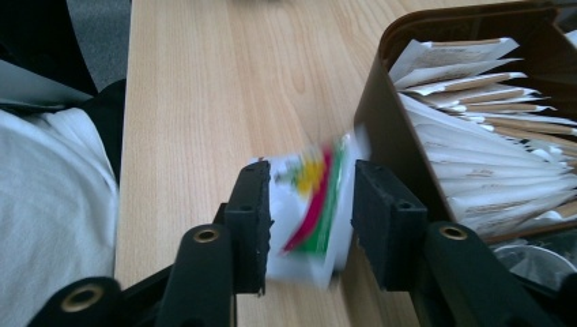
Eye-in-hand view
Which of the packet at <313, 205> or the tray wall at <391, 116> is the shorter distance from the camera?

the tray wall

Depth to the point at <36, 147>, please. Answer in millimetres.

roughly 188 mm

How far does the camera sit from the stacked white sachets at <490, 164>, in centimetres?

roughly 13.5 cm

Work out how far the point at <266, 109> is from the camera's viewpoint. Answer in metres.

roughly 0.213 m

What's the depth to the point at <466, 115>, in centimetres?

roughly 16.4 cm

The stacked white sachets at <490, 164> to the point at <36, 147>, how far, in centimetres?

roughly 26.1 cm

